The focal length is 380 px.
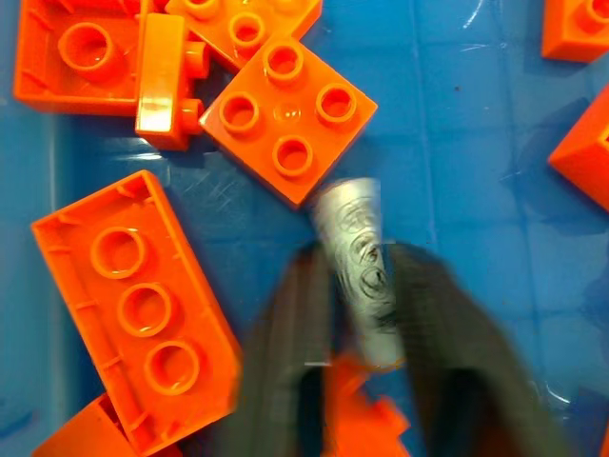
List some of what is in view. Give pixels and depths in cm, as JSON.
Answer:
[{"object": "battery", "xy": [359, 266], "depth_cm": 9.0}]

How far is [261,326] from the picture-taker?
70mm

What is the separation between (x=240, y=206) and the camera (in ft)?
0.357

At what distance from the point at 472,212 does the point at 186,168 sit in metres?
0.086

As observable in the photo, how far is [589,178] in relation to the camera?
0.107m

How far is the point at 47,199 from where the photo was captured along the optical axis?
0.327ft

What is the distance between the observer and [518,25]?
121mm

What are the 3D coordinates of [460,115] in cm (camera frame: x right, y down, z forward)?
(5.0, -3.5, 11.7)

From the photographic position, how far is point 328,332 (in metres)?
0.065

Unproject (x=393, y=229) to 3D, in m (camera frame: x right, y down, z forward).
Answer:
(0.028, 0.000, 0.112)

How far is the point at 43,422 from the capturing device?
0.302 ft

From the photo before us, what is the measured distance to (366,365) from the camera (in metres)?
0.091

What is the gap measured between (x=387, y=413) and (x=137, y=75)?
0.107 meters

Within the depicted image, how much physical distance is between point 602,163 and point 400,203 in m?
0.054
